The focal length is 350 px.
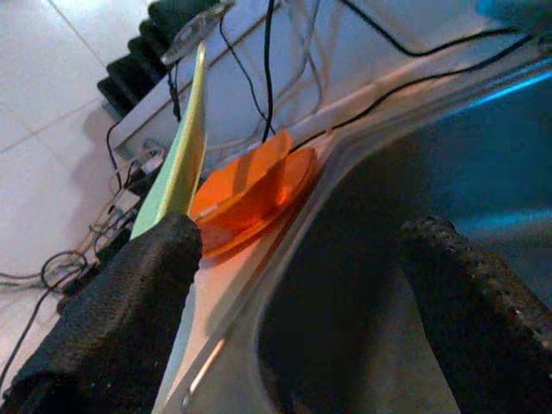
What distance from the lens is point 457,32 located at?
1.269 ft

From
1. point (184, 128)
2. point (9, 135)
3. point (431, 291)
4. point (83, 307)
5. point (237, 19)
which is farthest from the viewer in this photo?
point (9, 135)

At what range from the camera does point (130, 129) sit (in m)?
0.829

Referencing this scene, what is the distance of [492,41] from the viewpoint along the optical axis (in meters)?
0.374

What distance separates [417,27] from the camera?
40.1 centimetres

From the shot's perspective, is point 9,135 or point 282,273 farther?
point 9,135

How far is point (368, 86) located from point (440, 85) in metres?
0.100

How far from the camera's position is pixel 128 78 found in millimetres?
787

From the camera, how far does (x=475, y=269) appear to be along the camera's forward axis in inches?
2.78

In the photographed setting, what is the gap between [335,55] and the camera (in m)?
0.474

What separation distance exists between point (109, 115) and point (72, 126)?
101 mm

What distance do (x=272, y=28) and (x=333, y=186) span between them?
246 mm

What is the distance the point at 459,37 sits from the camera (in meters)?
0.389

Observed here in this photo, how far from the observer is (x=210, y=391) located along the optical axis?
0.253m

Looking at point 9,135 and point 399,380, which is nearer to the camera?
point 399,380

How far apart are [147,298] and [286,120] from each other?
0.546m

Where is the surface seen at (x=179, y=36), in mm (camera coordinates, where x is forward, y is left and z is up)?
(514, 141, 250)

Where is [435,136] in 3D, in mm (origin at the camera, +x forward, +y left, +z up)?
(388, -183, 76)

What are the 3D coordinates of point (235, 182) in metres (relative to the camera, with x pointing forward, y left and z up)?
(0.521, 0.057, 0.032)

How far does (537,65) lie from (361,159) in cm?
19.0

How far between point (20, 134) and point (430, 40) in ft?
2.775

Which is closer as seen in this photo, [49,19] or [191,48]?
[191,48]

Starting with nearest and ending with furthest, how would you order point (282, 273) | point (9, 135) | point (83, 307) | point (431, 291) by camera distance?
point (83, 307) → point (431, 291) → point (282, 273) → point (9, 135)
